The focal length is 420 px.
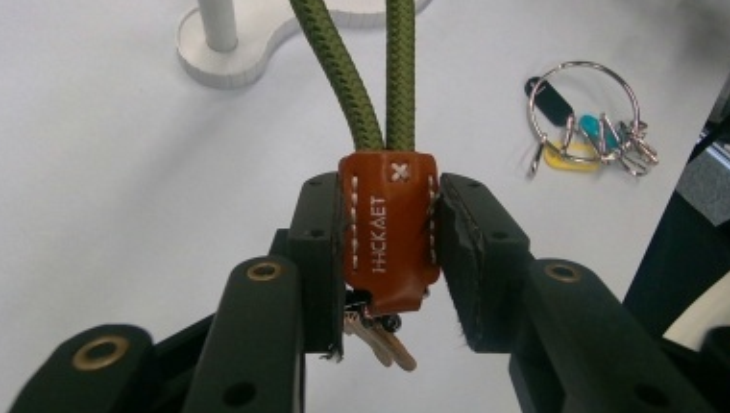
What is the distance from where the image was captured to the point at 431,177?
104 mm

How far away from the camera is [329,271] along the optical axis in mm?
78

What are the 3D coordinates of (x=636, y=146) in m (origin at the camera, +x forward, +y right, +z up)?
(0.328, 0.215, 0.047)

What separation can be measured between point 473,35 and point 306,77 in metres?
0.145

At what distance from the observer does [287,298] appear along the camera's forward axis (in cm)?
6.8

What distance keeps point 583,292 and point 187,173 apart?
0.794 ft

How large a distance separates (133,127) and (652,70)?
0.427 meters

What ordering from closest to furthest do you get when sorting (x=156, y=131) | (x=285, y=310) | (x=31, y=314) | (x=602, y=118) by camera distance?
(x=285, y=310)
(x=31, y=314)
(x=156, y=131)
(x=602, y=118)

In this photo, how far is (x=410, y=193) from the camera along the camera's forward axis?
0.099 meters

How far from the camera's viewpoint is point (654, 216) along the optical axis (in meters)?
0.328

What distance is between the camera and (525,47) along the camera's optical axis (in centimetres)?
34.9

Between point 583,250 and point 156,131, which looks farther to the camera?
point 583,250

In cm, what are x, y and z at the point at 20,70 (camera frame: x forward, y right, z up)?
(25.5, -21.1, 8.4)

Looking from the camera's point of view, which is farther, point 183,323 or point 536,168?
point 536,168

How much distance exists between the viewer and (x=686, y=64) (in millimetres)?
389

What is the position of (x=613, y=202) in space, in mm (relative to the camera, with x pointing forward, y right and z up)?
(323, 193, 3)

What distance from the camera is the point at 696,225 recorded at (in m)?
0.437

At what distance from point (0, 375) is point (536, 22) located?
0.441 metres

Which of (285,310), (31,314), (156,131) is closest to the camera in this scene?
(285,310)

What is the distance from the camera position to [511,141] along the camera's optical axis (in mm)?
319

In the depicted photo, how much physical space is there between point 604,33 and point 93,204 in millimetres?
425

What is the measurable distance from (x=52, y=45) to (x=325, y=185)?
0.268 metres

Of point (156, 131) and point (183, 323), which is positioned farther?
point (156, 131)
